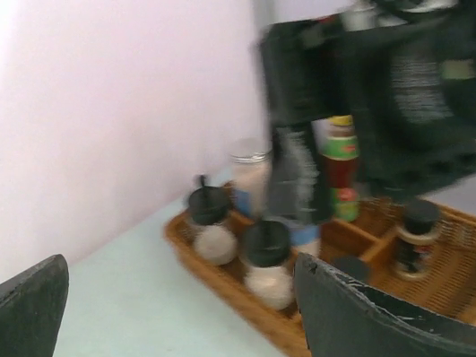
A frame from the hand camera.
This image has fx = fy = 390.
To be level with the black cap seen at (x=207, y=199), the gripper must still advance twenty-eight centimetres.
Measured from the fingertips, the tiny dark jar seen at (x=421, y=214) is forty centimetres away.
